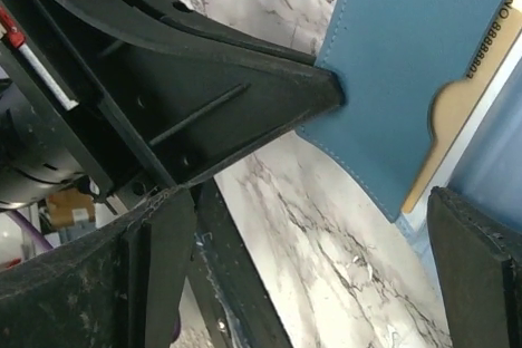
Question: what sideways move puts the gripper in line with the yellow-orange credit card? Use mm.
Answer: Right 43mm

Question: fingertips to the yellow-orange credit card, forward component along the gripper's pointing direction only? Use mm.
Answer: 17mm

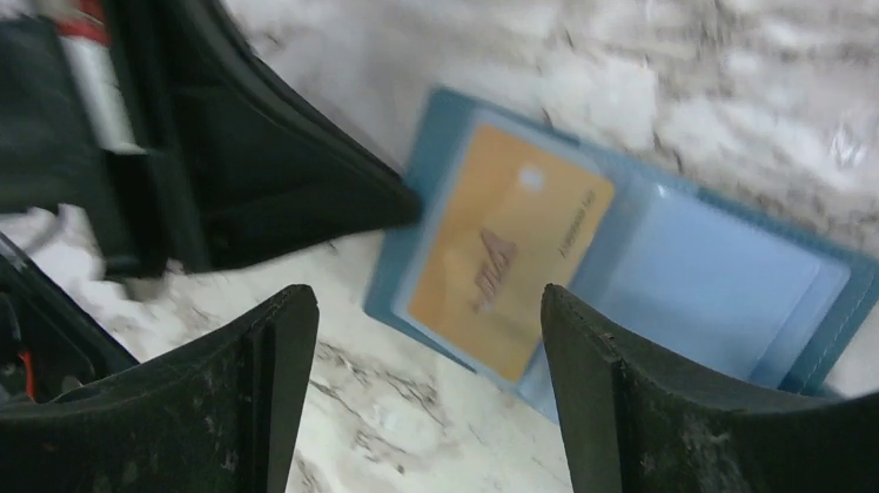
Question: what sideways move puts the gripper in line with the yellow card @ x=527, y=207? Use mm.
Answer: Right 35mm

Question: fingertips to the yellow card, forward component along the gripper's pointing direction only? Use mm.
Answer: 42mm

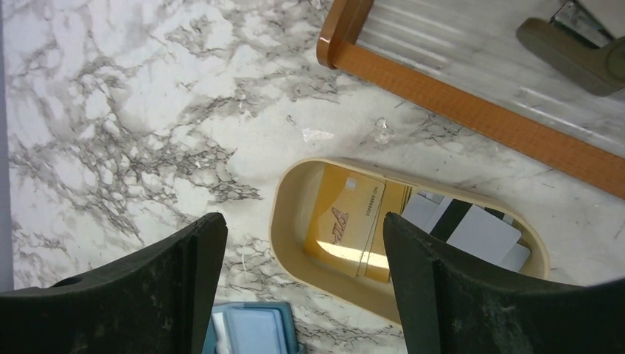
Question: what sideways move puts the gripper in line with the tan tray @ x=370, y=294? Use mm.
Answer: Right 50mm

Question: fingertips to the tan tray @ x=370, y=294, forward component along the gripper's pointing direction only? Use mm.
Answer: 12mm

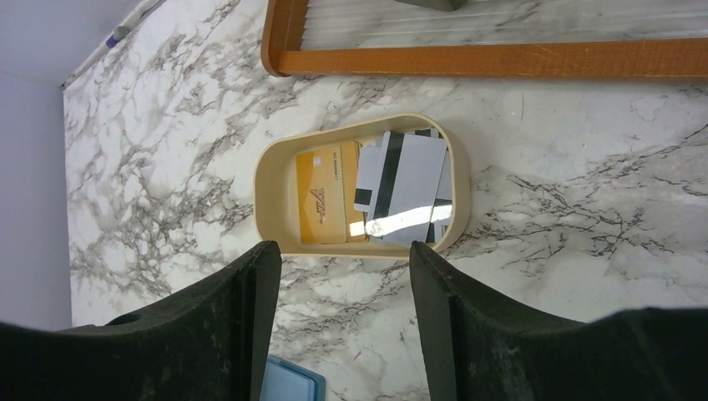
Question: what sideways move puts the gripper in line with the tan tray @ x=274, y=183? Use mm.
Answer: Left 72mm

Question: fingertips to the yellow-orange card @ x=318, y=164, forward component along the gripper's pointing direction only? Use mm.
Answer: 160mm

